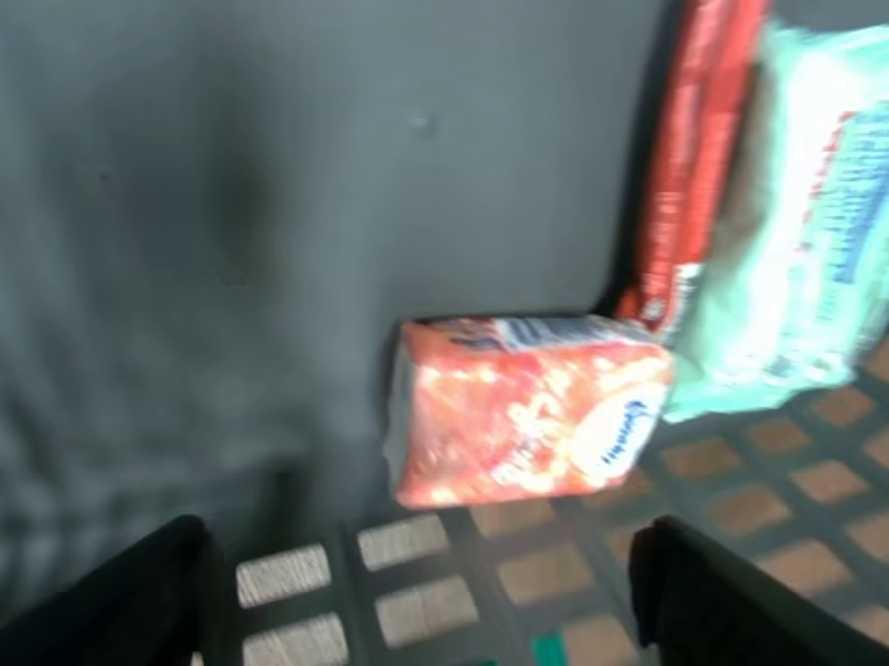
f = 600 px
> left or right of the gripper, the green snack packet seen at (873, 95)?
Right, as far as I can tell.
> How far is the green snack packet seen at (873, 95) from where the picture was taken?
6.0 inches from the camera.
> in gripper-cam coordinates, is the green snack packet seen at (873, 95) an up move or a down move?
Shift up, then it points at the green snack packet seen at (873, 95).
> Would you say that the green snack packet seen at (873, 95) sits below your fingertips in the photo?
No.
